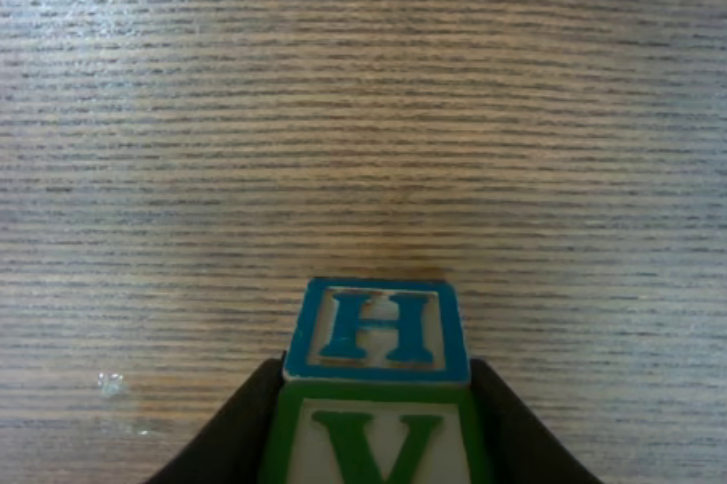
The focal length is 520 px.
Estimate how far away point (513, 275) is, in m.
0.108
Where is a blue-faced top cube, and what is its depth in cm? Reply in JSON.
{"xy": [378, 328], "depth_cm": 9.1}
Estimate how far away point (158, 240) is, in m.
0.106
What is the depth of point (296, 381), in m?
0.078
